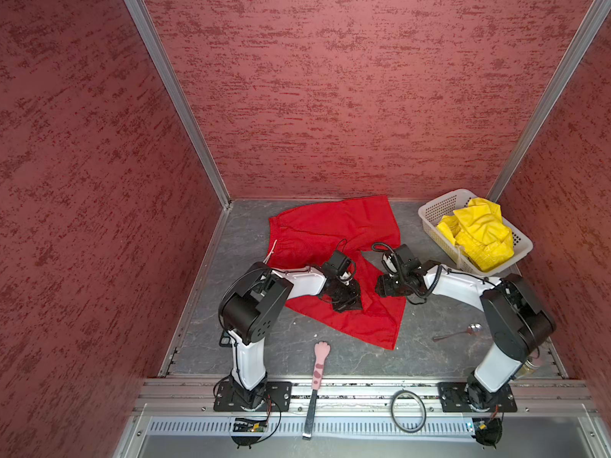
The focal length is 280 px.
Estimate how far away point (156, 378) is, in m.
0.825
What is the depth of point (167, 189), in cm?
87.5
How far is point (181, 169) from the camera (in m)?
0.948
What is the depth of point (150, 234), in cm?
79.5
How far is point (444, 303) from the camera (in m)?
0.933
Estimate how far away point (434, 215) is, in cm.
113.9
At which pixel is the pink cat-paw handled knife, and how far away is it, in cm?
(322, 349), 81.3 cm
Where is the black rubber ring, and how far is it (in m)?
(423, 407), 0.728 m
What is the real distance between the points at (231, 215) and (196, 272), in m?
0.279
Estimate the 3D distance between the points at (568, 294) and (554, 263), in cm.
10.4
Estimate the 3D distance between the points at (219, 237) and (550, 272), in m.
1.217
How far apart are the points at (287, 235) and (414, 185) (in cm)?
58.5
